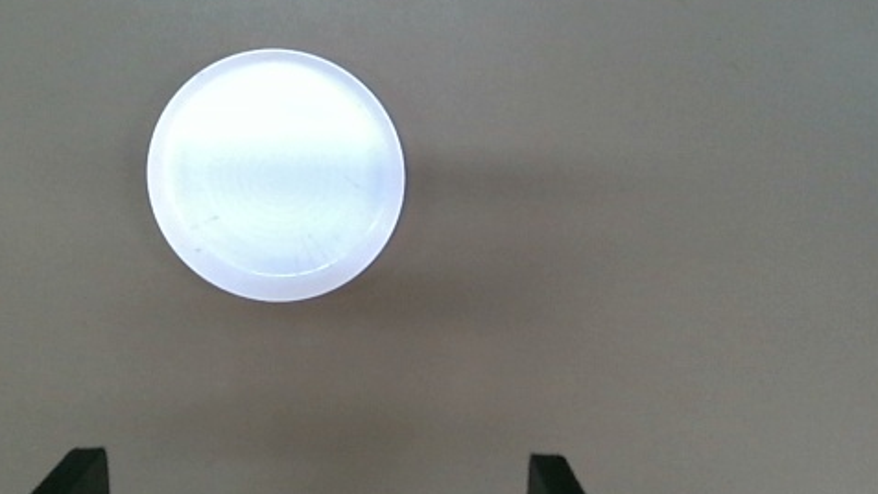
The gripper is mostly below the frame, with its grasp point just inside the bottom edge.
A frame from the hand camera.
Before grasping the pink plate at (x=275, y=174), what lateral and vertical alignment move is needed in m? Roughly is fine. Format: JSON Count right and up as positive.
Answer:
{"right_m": -0.06, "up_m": 0.04}
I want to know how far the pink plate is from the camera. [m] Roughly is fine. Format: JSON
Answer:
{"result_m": 0.52}
